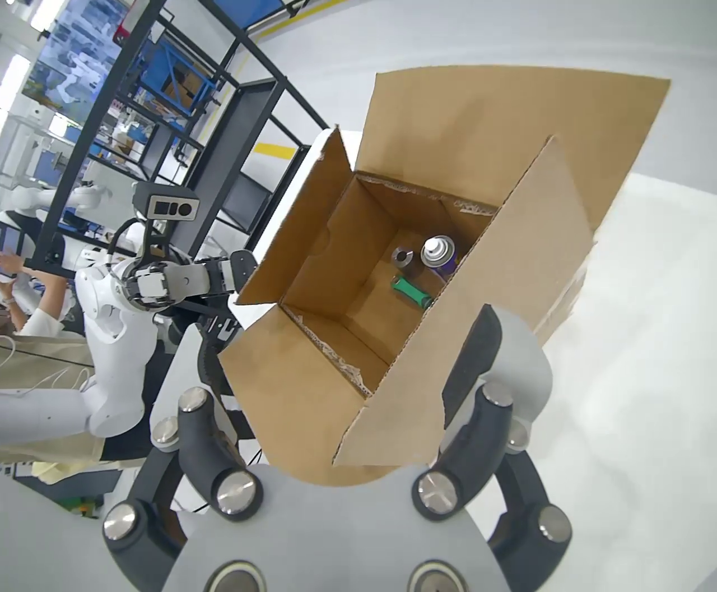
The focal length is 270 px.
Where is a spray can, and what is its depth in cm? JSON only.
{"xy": [439, 255], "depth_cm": 34.0}
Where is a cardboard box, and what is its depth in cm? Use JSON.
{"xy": [337, 379], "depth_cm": 31.1}
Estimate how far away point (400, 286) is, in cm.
45.1
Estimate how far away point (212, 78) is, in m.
3.430
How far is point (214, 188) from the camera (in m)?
0.861
